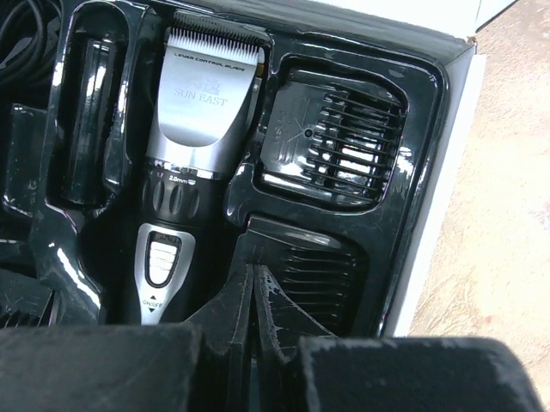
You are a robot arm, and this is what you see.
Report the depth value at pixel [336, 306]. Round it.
About 6 inches from the camera.
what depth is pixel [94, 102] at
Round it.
6 inches or so.
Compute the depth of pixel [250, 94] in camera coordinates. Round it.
The depth is 6 inches.
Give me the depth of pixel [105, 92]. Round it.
Estimated at 6 inches.
